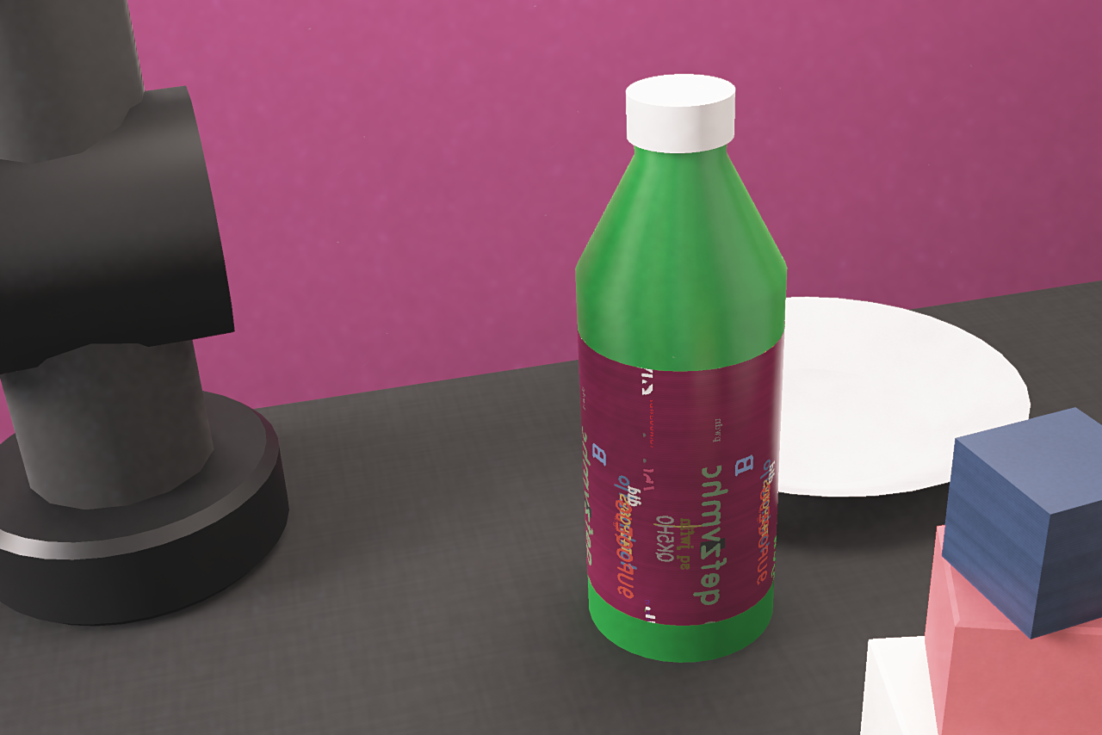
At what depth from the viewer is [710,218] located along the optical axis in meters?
0.368

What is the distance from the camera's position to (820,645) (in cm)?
43.1

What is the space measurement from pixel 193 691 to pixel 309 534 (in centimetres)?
8.7

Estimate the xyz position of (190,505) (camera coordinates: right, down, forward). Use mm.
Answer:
(-123, 47, 456)

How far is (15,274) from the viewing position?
0.402 m

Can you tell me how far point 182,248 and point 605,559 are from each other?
16.4cm

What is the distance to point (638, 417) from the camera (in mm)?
387

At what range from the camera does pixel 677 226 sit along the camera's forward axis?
0.367m

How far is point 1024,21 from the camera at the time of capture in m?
0.818

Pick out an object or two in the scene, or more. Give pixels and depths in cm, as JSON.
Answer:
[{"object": "block", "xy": [1030, 519], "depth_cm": 23.9}]

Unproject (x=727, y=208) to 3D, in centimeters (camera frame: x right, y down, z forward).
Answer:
(4.9, -4.4, 37.0)

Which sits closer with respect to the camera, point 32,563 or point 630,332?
point 630,332

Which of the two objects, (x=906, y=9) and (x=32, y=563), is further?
(x=906, y=9)

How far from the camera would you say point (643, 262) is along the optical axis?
0.370 m

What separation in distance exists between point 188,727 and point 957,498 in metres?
0.258

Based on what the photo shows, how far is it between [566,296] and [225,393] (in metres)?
0.216

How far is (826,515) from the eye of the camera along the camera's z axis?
49.3cm

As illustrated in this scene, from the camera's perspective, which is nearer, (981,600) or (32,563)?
(981,600)
